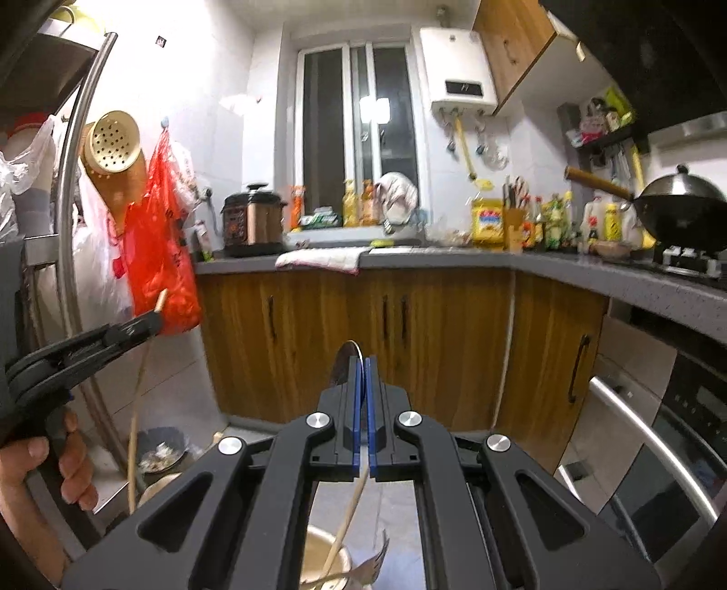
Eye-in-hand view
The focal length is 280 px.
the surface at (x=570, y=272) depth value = 0.45 m
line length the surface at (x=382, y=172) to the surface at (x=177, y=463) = 1.65 m
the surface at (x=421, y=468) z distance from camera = 0.06 m
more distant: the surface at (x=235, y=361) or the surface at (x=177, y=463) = the surface at (x=235, y=361)
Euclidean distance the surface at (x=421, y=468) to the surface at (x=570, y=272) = 0.57 m
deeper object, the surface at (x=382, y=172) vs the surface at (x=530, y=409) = the surface at (x=382, y=172)
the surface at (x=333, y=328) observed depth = 0.95 m
